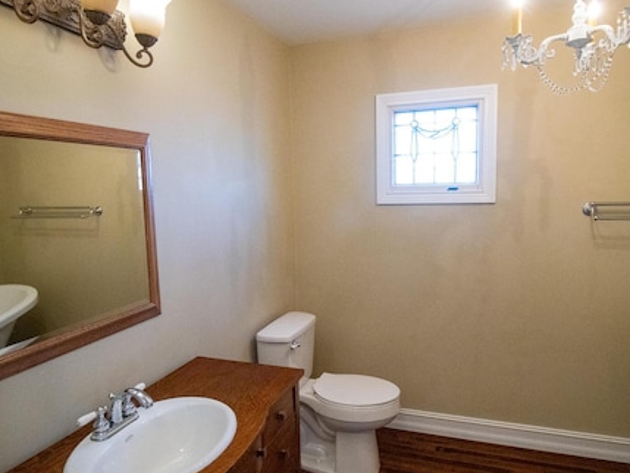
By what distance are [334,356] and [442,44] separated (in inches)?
80.4

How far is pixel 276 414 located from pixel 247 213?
1107 millimetres

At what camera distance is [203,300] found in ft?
6.25

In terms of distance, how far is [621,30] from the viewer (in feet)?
3.96

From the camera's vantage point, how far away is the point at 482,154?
7.71 ft

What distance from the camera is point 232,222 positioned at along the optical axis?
213 cm

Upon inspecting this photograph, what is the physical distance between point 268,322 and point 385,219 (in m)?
0.96

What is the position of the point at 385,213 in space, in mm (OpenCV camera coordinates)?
(443, -141, 2576)

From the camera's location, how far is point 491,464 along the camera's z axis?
2253mm

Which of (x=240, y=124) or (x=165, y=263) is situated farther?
(x=240, y=124)

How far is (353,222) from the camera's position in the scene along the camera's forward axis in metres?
2.65

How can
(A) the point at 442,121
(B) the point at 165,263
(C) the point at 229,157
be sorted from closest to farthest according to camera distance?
1. (B) the point at 165,263
2. (C) the point at 229,157
3. (A) the point at 442,121

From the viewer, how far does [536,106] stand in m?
2.22

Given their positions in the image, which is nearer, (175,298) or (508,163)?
(175,298)

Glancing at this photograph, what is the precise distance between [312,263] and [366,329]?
563 mm

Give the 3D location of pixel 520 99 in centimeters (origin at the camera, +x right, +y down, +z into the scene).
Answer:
(112, -75, 224)

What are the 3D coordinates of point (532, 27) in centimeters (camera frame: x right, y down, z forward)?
(117, -112, 221)

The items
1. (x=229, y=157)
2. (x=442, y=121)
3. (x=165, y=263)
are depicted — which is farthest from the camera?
(x=442, y=121)

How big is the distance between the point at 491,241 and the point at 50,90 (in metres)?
2.18

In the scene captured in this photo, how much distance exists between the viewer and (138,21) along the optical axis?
1.33 m

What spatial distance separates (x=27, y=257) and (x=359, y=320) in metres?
1.94

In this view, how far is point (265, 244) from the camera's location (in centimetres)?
246

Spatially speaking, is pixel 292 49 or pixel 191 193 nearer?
pixel 191 193
